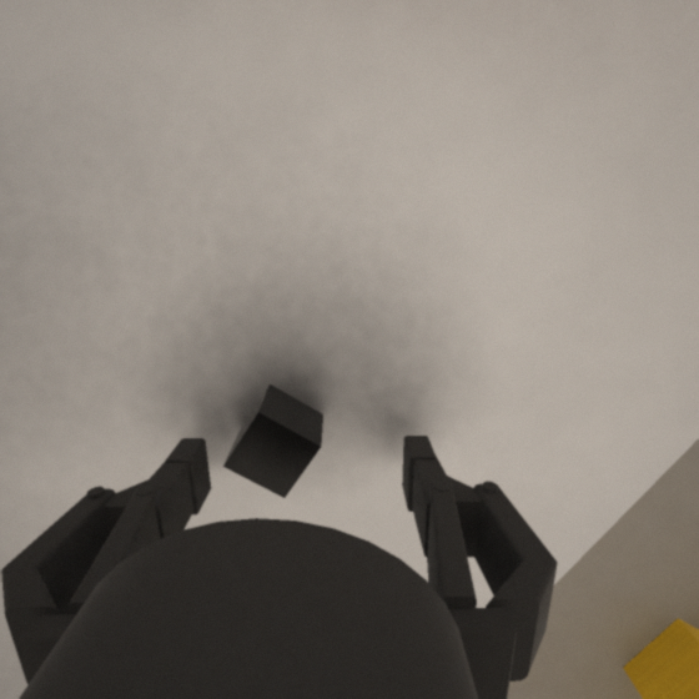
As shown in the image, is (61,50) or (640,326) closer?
(61,50)

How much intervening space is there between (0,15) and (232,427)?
155 mm

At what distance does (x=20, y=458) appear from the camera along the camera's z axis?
172 millimetres

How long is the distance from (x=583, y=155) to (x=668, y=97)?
1.25 inches

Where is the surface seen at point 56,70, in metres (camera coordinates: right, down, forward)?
(-0.094, -0.090, 0.131)

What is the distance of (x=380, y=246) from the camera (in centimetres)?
15.1

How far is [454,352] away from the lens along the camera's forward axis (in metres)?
0.164

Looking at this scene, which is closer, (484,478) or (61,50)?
(61,50)

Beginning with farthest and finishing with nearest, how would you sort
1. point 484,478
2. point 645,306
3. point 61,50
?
point 484,478, point 645,306, point 61,50

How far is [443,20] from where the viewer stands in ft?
0.429

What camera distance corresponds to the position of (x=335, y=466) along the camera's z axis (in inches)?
7.02

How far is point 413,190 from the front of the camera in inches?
5.73

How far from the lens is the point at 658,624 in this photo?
1.412m

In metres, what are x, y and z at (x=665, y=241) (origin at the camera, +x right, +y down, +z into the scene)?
(0.119, -0.041, 0.154)

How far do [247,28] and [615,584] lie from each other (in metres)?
1.761

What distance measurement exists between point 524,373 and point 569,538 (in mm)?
90

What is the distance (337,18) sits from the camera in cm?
13.0
